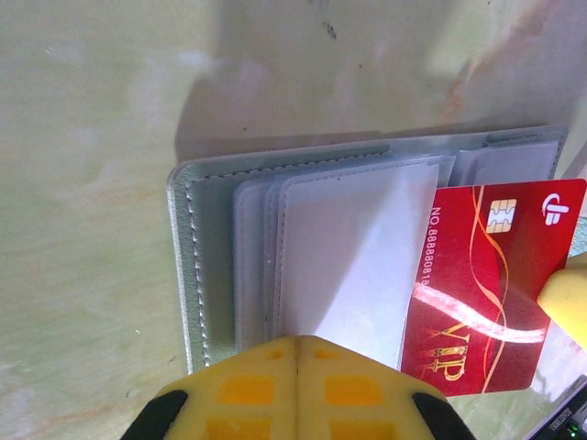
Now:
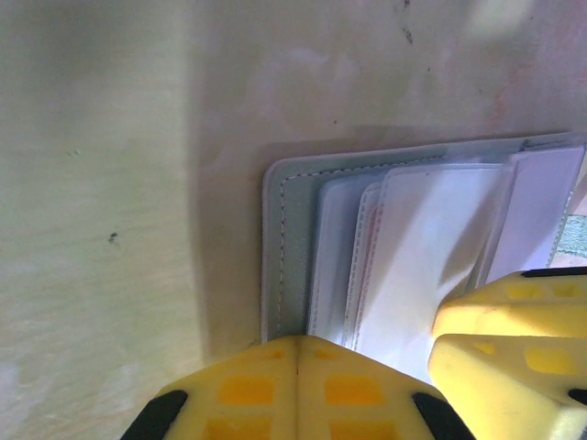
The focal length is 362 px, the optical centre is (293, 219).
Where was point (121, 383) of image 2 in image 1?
[14, 409]
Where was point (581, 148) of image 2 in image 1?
[555, 143]
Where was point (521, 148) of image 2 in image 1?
[484, 144]
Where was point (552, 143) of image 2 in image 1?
[523, 137]
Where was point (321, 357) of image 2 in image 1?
on the gripper
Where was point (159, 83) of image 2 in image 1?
[10, 99]
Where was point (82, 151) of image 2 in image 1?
out of view
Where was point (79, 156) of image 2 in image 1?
out of view
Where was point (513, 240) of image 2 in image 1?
hidden
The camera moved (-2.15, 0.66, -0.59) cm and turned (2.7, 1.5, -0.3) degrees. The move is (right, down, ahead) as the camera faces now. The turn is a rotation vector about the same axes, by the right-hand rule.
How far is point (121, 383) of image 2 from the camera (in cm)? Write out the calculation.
Match in image 1: (14, 409)
Lens distortion: small
With the camera's turn undone = (14, 409) rotated by (-2.7, -1.5, 0.3) degrees = (-10, 434)
Disparity in x = -10 − 121 = -131 px
Pixels from centre = -10 − 293 = -303 px
Depth = (focal length × move right − pixels from centre × move ahead) ÷ disparity = (362 × (-2.15) − (-303) × (-0.59)) ÷ (-131) = (-778.3 − 178.77) ÷ (-131) = -957.07 ÷ (-131) = 7.3 cm
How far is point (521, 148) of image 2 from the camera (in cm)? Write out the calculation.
Match in image 1: (484, 144)
Lens distortion: small
With the camera's turn undone = (484, 144) rotated by (-2.7, -1.5, 0.3) degrees = (471, 163)
Disparity in x = 471 − 521 = -50 px
Pixels from centre = 471 − 293 = 178 px
Depth = (focal length × move right − pixels from centre × move ahead) ÷ disparity = (362 × (-2.15) − 178 × (-0.59)) ÷ (-50) = (-778.3 − (-105.02)) ÷ (-50) = -673.28 ÷ (-50) = 13.5 cm
